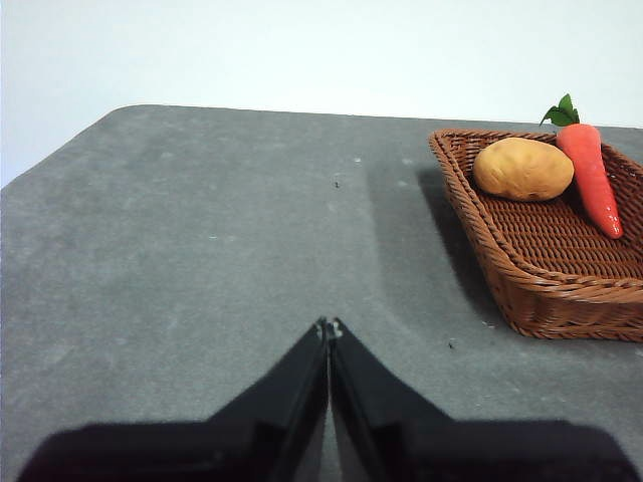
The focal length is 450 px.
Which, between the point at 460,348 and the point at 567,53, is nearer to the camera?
the point at 460,348

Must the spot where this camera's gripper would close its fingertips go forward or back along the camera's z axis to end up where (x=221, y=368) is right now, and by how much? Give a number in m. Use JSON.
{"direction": "forward", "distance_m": 0.141}

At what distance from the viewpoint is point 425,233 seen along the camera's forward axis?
1.401 ft

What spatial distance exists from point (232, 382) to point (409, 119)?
58.2 cm

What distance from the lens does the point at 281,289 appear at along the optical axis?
0.342 metres

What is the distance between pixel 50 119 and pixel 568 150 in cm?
74.1

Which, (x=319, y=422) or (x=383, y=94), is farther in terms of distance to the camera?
(x=383, y=94)

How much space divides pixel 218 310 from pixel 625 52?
75.2 centimetres

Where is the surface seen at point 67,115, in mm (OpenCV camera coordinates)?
(-415, -200, 729)

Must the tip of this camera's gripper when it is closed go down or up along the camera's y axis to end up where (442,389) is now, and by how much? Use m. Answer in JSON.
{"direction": "down", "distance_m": 0.061}

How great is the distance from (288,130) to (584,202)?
0.399 meters

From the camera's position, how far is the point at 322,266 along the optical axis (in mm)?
371

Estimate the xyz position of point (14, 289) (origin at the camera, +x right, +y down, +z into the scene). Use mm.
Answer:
(-222, 34, 323)

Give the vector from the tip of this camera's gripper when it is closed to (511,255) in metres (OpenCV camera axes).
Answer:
(0.113, -0.018, 0.150)

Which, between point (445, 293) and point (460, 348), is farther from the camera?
point (445, 293)

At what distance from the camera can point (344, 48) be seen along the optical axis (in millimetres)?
701

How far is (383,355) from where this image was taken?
0.956 feet

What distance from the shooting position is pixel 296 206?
0.459m

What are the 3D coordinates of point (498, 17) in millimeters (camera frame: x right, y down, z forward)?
(253, -334, 683)

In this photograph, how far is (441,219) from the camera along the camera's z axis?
452 mm

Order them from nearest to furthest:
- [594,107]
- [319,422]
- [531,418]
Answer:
[319,422] → [531,418] → [594,107]

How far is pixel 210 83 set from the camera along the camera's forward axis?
71.8cm

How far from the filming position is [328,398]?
0.123 meters

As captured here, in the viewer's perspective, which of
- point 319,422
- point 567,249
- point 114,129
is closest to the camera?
point 319,422

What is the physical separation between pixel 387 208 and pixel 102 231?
26.5cm

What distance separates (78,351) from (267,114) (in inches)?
20.60

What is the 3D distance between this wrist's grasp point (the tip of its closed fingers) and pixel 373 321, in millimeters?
190
